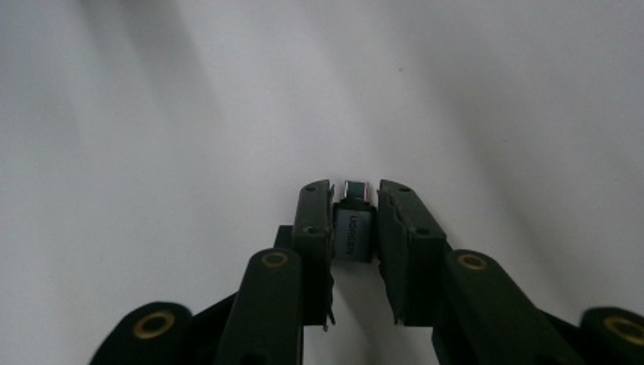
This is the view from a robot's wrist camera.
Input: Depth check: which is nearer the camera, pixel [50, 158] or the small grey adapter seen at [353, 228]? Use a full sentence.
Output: Depth-wise, of pixel [50, 158] and the small grey adapter seen at [353, 228], the nearer is the small grey adapter seen at [353, 228].
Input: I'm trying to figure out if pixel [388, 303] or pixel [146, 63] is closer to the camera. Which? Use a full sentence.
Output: In this photo, of pixel [388, 303] and pixel [146, 63], the one closer to the camera is pixel [388, 303].
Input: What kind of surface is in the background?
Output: A plain whitish surface, possibly cloth
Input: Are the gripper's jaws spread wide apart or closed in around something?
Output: The jaws are closed in around a small object.
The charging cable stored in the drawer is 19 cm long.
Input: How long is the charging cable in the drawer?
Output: The charging cable in the drawer is 19 cm long.
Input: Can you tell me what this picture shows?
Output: A black two-fingered gripper is holding a small grey adapter with a metal connector above a plain whitish surface.
